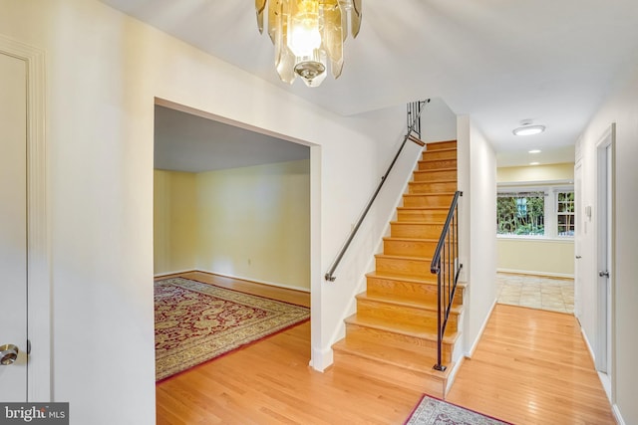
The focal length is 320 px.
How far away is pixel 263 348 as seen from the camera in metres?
3.19

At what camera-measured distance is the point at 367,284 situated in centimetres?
340

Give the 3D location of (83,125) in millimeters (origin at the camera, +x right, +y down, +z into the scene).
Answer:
(-984, -362, 1323)

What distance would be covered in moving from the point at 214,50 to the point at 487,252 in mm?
3776

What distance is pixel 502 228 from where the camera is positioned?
295 inches

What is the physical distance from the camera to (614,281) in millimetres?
2096

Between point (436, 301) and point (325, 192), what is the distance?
147 cm

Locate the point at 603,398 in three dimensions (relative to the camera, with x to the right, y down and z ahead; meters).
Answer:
(2.07, 1.36, 2.31)

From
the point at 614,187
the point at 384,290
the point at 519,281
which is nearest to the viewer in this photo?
the point at 614,187

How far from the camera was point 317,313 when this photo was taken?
2.78m

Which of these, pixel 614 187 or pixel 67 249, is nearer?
pixel 67 249

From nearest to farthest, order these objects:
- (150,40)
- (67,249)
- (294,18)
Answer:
1. (294,18)
2. (67,249)
3. (150,40)

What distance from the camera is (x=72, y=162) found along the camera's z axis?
51.0 inches

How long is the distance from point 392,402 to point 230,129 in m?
3.01

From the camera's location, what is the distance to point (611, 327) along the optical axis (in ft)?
7.18

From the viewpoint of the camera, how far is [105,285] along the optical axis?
1.40m

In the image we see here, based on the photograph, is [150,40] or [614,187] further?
[614,187]

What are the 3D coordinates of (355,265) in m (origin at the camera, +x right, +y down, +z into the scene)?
(0.38, 0.54, 3.27)

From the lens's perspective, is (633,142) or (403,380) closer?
(633,142)

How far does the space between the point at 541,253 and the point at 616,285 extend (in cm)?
558

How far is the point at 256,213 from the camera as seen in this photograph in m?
6.25

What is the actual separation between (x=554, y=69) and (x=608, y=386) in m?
2.37

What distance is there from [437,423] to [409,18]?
2.36m
